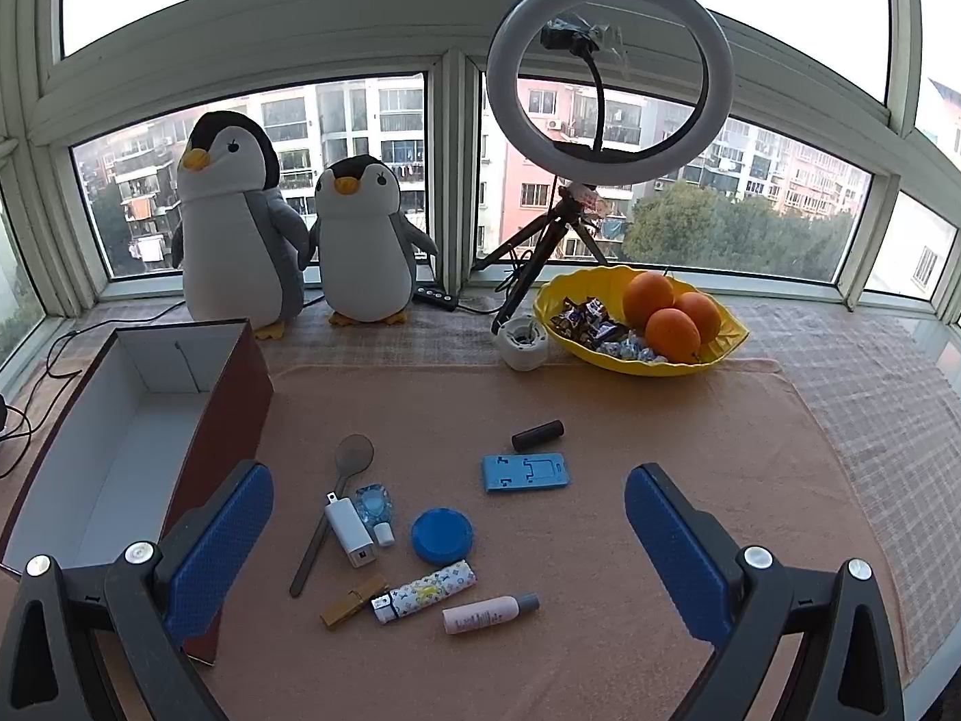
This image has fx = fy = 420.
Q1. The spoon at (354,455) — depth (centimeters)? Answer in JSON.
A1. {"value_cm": 38.1}

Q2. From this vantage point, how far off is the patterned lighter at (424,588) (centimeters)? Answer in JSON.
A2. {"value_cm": 28.0}

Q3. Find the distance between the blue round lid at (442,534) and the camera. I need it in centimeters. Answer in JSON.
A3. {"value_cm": 31.4}

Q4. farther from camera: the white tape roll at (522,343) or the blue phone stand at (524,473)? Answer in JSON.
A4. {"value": "white tape roll"}

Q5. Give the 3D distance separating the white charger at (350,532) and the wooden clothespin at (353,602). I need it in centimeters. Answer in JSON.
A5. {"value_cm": 5.6}

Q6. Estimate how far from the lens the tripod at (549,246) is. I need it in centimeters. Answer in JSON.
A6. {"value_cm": 50.4}

